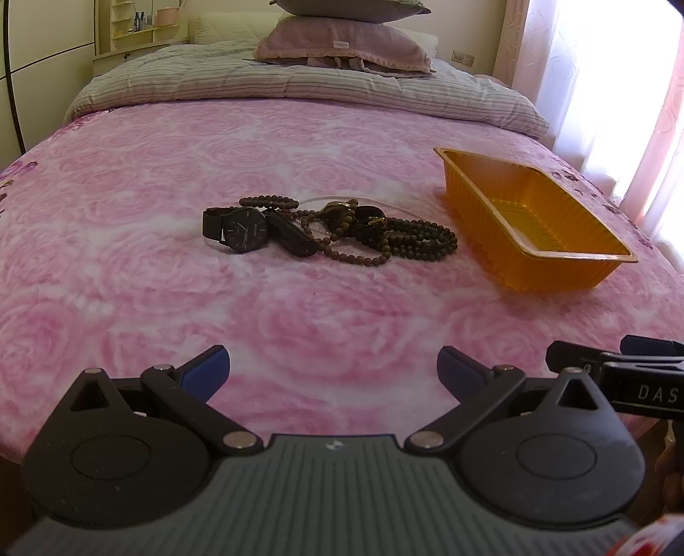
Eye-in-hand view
**Give the depth of the point at <476, 66> relative to the camera. Roughly is fine. Reply in plain English.**
The photo places the point at <476, 66> at a depth of 70 in.

**From this vantage point, how far off is the point at <534, 57>? Roughly is fine. Reply in plain English.**
From where the picture was taken, the point at <534, 57> is about 50 in away.

**Is the point at <428, 333> less than 20 in from the camera? Yes or no?**
Yes

**how far is the point at <428, 333> from the point at <476, 66> in real life
Roughly is fine. Reply in plain English.**
The direct distance between the point at <476, 66> and the point at <428, 333> works out to 93 in.

